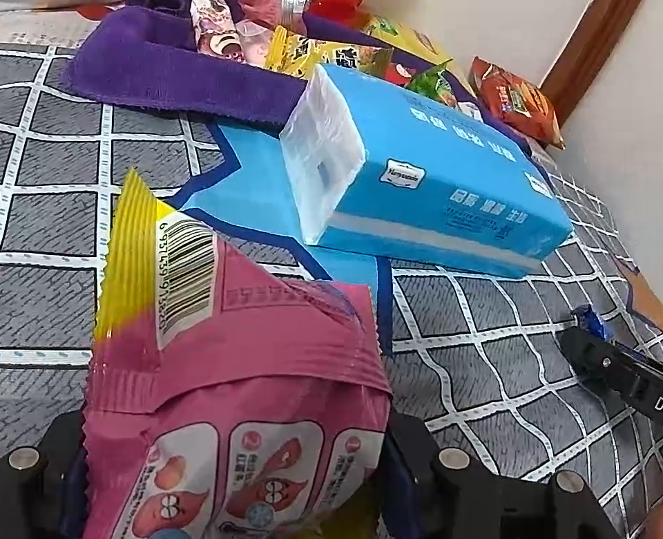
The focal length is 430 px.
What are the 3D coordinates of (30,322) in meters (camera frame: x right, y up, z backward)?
(-0.091, -0.017, -0.106)

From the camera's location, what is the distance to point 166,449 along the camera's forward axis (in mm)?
66

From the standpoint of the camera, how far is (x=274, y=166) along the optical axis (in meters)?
0.217

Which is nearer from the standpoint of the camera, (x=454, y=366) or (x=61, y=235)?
(x=61, y=235)

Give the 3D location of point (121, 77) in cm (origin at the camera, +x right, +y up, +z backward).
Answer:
(-10.4, 10.1, -18.3)

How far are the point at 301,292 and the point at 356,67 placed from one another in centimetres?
20.6

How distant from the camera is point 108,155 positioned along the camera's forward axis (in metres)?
0.168

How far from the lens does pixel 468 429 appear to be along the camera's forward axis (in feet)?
0.514

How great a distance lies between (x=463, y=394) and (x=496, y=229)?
0.085 m

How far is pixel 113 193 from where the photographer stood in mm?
155

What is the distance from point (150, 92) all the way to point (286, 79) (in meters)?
0.073

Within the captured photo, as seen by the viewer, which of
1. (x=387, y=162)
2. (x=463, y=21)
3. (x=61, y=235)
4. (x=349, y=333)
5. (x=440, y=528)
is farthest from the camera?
(x=463, y=21)

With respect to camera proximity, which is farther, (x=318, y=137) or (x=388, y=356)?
(x=318, y=137)

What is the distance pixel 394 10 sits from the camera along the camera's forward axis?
19.63 inches

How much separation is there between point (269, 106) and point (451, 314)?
0.145 metres

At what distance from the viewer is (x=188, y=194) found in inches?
6.80

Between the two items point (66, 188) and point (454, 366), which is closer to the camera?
point (66, 188)

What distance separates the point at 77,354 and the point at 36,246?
0.047 m

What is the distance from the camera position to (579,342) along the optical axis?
0.222m

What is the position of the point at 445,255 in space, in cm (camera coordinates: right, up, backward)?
(5.9, 0.7, -21.4)

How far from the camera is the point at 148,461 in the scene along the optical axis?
0.215 feet

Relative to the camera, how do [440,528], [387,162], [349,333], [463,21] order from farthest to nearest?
[463,21] → [387,162] → [349,333] → [440,528]

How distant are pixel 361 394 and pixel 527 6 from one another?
0.708 m
